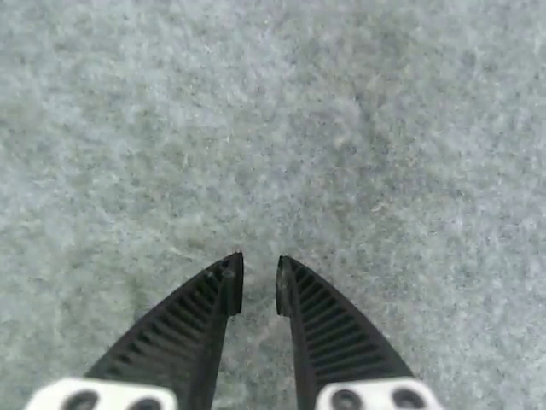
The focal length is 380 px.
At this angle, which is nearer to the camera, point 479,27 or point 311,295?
point 311,295

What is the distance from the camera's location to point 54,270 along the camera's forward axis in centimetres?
12.7

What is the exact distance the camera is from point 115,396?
0.071 metres

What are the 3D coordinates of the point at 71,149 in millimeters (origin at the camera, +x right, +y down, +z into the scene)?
(-71, -19, 130)

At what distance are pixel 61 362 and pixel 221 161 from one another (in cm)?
8.5

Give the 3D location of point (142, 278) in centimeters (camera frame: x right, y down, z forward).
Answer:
(-4.7, 2.5, 13.2)

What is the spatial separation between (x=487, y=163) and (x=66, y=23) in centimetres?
16.6

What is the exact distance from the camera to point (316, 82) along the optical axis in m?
0.146

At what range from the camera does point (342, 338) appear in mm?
95

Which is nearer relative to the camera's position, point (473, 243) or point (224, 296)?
point (224, 296)

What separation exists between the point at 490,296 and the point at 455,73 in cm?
9.1

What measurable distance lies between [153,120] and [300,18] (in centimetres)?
6.8

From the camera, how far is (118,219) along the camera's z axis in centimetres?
13.1

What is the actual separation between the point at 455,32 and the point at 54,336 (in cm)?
18.7

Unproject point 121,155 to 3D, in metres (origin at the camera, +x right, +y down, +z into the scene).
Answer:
(-0.055, -0.017, 0.133)

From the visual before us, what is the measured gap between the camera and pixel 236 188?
13.9 cm

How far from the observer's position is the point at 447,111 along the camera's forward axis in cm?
15.5

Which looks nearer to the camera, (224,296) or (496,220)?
(224,296)

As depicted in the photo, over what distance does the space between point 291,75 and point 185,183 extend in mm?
56

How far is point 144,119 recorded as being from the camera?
135 millimetres

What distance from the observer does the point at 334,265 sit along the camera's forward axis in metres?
0.144
